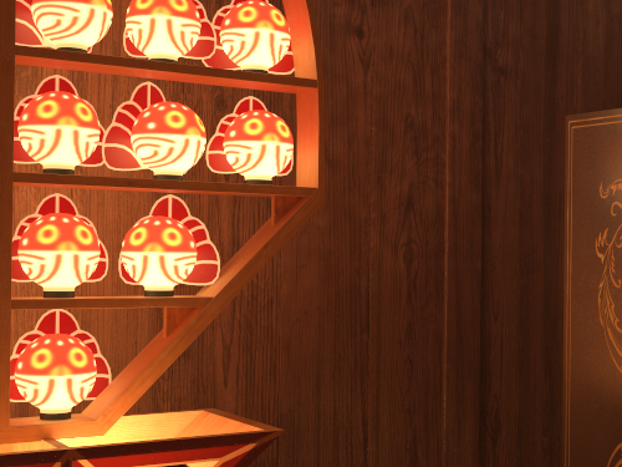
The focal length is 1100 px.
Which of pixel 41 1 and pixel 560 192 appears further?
pixel 560 192

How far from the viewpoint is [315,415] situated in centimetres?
296

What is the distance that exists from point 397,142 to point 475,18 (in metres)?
0.46

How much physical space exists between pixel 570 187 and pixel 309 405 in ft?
3.42

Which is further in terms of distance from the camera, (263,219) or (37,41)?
(263,219)

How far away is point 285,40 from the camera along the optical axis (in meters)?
2.24

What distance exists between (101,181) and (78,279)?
0.18 metres

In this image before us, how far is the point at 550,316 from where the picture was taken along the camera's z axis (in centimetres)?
332

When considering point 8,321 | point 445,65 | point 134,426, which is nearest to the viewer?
point 8,321

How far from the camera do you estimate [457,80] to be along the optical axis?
316 cm

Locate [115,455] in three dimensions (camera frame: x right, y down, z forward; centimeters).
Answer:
(-33, 38, 195)

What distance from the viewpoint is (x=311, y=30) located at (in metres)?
2.27

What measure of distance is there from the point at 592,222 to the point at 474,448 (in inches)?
46.6

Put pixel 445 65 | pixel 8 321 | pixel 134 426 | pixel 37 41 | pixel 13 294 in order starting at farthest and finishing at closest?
pixel 445 65
pixel 13 294
pixel 134 426
pixel 37 41
pixel 8 321

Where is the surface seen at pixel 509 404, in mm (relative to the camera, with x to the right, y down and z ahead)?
(592, 512, 3249)

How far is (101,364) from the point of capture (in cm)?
218

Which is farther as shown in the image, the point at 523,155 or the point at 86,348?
the point at 523,155

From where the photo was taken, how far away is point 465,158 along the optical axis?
10.4 feet

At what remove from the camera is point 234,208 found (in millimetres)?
2866

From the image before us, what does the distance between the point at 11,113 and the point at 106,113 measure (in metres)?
0.72

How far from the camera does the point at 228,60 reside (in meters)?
2.33

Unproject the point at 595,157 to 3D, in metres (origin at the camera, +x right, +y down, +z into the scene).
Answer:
(0.58, -0.16, 2.19)

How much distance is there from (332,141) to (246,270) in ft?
2.88
